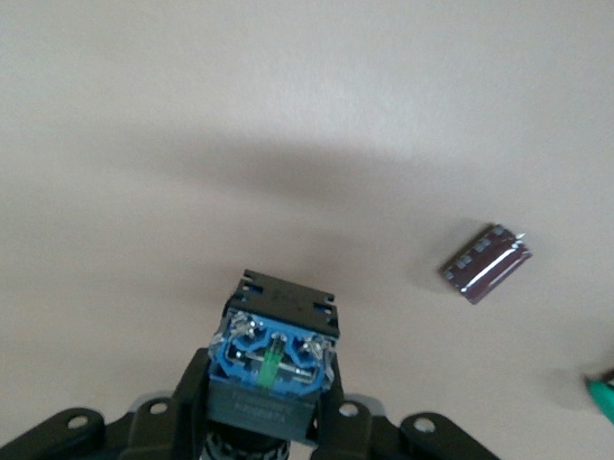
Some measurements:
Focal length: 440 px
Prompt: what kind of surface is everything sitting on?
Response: It's a plain, smooth, light grey-beige surface.

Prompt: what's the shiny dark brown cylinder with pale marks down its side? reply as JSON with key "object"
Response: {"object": "capacitor"}

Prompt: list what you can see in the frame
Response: A black gripper holding a blue and black part with a green strip, a dark cylindrical capacitor, and a partly visible green object at the right edge.

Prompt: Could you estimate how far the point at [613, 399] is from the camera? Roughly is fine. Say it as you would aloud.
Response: twelve inches

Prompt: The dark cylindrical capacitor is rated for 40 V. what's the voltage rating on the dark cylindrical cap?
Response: The capacitor is rated for 40 V.

